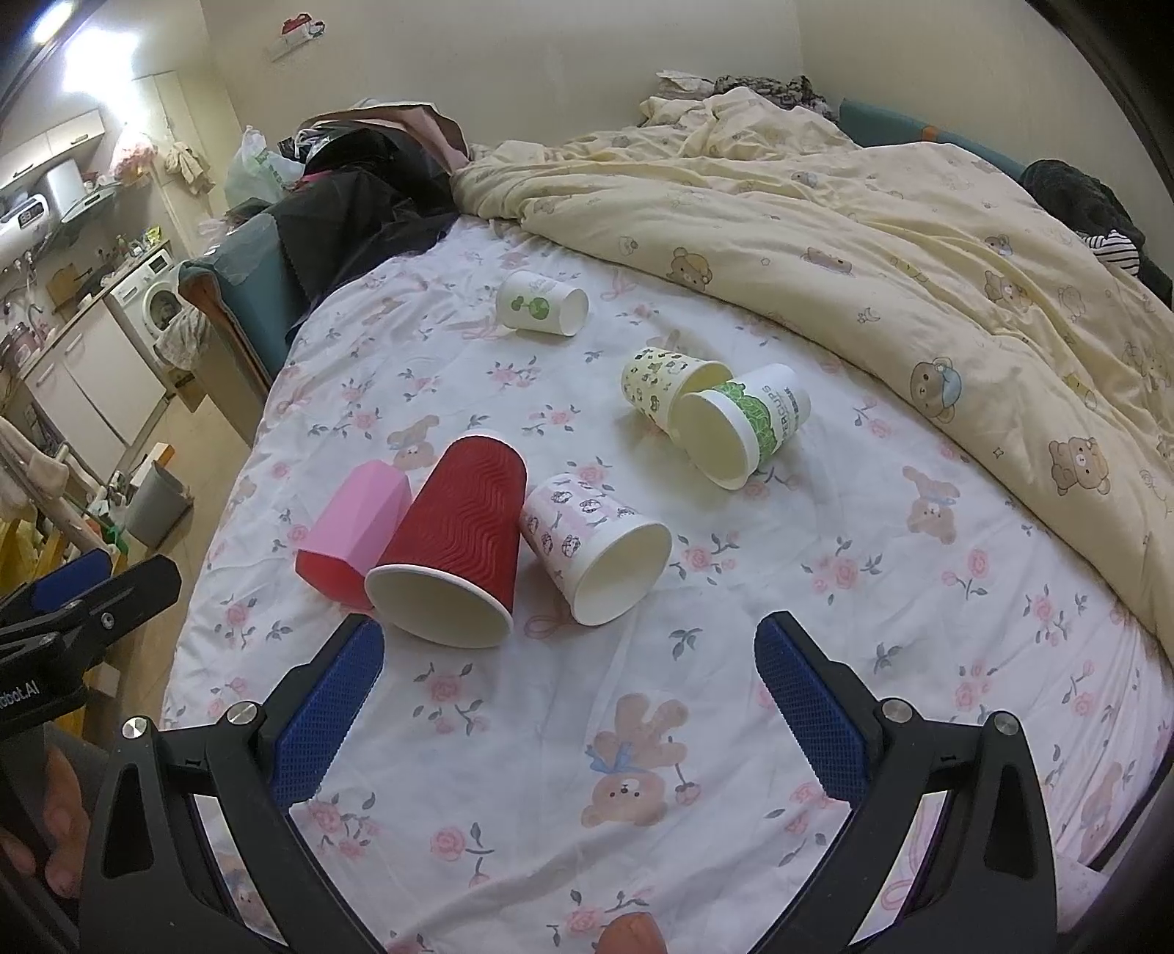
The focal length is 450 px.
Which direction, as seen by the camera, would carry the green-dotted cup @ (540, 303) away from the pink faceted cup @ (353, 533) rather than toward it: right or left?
Right.
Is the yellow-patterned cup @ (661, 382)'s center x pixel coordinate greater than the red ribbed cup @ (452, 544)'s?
Yes.
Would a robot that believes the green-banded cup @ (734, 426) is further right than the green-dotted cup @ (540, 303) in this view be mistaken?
No.
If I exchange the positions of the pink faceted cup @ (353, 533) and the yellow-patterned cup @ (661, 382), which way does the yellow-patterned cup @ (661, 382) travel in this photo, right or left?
Left.
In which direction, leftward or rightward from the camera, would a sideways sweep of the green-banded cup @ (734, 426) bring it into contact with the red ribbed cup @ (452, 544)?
Leftward.
